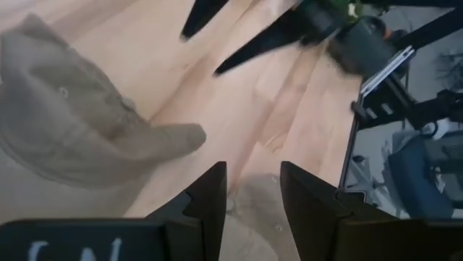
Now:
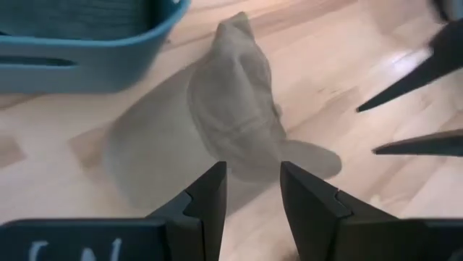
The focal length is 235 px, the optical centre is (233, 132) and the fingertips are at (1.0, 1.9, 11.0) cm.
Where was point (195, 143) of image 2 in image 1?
[24, 174]
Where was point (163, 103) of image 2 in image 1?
out of view
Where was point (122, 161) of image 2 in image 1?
out of view
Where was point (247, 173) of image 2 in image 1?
[98, 180]
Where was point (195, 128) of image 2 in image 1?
[15, 162]
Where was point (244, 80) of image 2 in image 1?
[45, 91]
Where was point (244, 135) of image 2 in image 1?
[69, 147]
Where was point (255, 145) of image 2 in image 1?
[86, 152]
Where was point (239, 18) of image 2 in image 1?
[28, 24]
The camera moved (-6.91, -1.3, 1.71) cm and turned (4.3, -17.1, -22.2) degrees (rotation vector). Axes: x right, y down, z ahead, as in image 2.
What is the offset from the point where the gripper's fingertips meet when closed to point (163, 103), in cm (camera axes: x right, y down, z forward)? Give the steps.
Same point in image 1: out of view, so can't triangulate
Depth by eye ≈ 18.5 cm
Right of the camera = (x - centre x) · depth / focal length = (163 - 233) · 18.5 / 235 = -5.5 cm
Down from the camera = (y - centre y) · depth / focal length = (103 - 132) · 18.5 / 235 = -2.3 cm
From the fingertips = (right, down, depth) - fingertips = (-5.5, -2.3, 18.5) - (1.0, 1.9, 11.0) = (-6.5, -4.2, 7.5) cm
Between the fingers? no
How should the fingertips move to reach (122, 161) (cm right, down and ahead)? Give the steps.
Same point in image 1: out of view, so can't triangulate
Depth by eye ≈ 16.3 cm
Right of the camera = (x - centre x) · depth / focal length = (122 - 233) · 16.3 / 235 = -7.7 cm
Down from the camera = (y - centre y) · depth / focal length = (161 - 132) · 16.3 / 235 = 2.0 cm
From the fingertips = (right, down, depth) - fingertips = (-7.7, 2.0, 16.3) - (1.0, 1.9, 11.0) = (-8.7, 0.1, 5.3) cm
Between the fingers? no
